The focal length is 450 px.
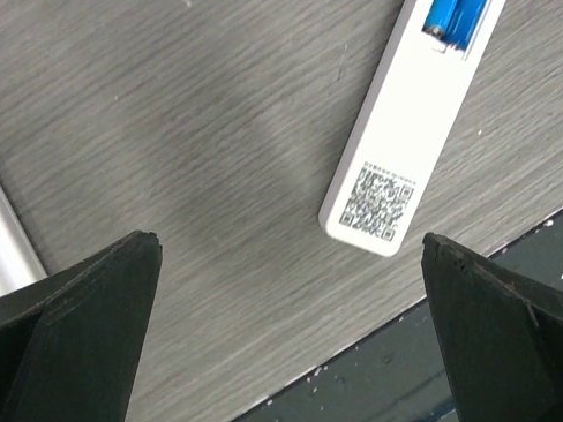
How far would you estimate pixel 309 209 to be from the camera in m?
0.21

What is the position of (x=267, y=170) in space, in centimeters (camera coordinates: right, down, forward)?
(-0.6, -1.8, 20.2)

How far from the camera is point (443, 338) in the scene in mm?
128

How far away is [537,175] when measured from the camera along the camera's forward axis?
0.21 m

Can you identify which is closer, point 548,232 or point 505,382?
point 505,382

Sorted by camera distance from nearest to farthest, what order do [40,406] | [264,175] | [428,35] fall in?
[40,406] → [428,35] → [264,175]

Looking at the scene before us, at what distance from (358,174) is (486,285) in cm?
9.4

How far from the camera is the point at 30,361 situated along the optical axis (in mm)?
80

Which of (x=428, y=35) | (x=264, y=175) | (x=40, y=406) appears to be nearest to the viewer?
(x=40, y=406)

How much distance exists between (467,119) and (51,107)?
182 mm

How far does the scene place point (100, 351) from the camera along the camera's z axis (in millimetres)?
108

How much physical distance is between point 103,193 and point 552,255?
217 mm

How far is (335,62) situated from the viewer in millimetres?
194

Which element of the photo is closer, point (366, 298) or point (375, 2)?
point (375, 2)

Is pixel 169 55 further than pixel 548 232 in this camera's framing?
No

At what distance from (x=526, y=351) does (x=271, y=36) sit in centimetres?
15.5

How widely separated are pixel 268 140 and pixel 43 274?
0.11 m

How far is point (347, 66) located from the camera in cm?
19.5

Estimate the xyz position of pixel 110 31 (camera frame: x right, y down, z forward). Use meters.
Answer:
(-0.070, -0.073, 0.184)

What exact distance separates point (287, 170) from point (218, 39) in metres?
0.06

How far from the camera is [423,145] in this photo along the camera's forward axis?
0.19 m

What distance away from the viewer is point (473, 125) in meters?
0.20

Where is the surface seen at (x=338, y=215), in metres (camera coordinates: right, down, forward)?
(0.024, 0.002, 0.189)
